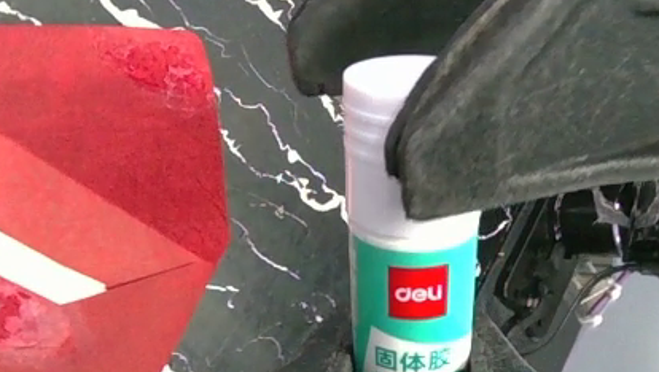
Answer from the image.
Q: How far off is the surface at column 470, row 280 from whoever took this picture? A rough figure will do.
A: 104 mm
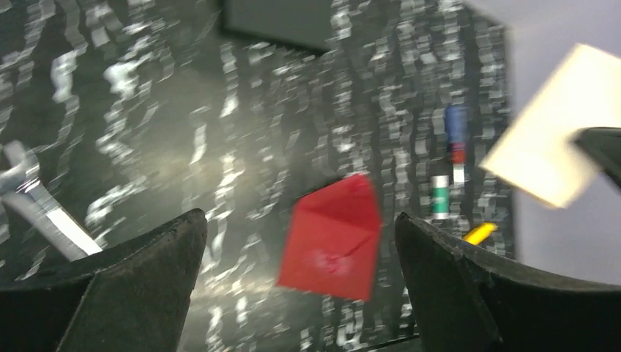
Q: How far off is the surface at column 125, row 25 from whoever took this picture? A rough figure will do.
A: 356 mm
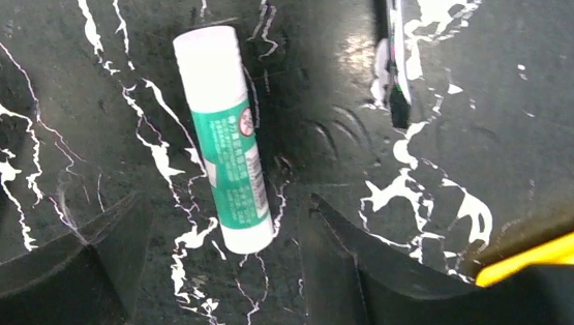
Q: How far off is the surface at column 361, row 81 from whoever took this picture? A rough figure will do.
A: 158 mm
